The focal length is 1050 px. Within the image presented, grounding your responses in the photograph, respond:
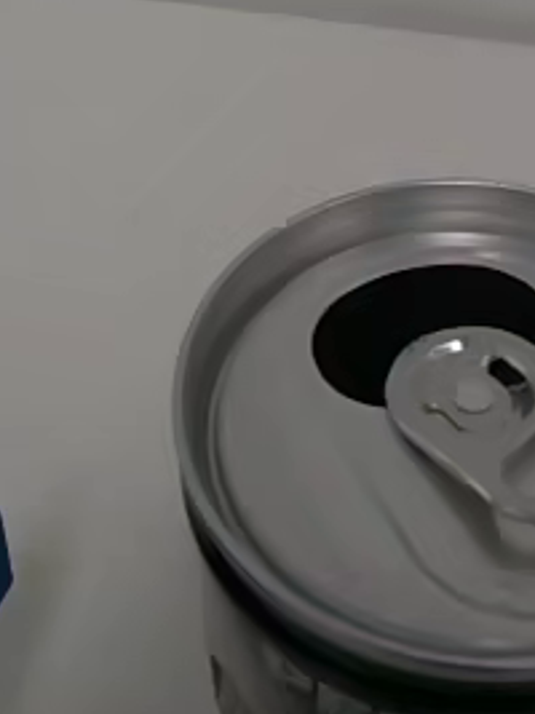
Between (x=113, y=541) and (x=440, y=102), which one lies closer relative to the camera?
(x=113, y=541)

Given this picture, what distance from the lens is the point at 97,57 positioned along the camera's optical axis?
310 mm

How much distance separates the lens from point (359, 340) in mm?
103

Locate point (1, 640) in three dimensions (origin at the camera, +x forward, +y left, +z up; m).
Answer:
(0.192, 0.044, -0.047)

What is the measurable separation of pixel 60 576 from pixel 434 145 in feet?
0.489

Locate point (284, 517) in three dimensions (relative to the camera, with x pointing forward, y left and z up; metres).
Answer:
(0.087, -0.002, -0.013)

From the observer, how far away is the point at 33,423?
22.3 cm

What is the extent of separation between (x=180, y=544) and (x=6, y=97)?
154 millimetres

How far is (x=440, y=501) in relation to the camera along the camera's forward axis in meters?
0.087

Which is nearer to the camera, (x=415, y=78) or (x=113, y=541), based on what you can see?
(x=113, y=541)

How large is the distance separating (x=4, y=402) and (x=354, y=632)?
0.159m

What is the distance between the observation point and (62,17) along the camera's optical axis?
1.062 feet

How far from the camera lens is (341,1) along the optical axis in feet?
1.031

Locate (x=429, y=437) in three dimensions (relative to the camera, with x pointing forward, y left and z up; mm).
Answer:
(90, -14, -7)

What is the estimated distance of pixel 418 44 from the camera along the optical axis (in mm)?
311

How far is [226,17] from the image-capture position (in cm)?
32.2

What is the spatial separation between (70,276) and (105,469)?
5.6 centimetres

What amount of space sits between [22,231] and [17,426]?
0.060 meters

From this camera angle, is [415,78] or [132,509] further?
[415,78]

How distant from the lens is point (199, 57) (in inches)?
12.15
